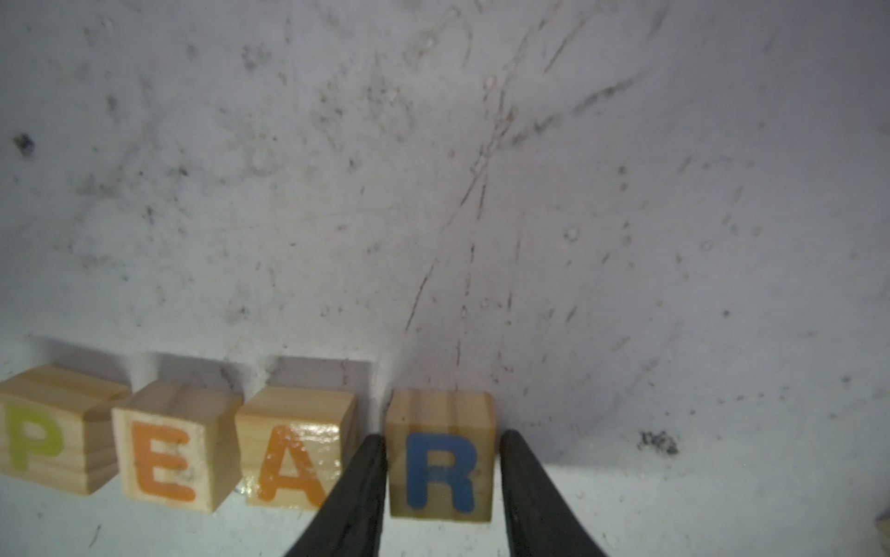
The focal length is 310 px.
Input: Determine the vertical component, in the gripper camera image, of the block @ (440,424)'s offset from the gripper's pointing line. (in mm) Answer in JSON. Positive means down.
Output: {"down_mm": -16}
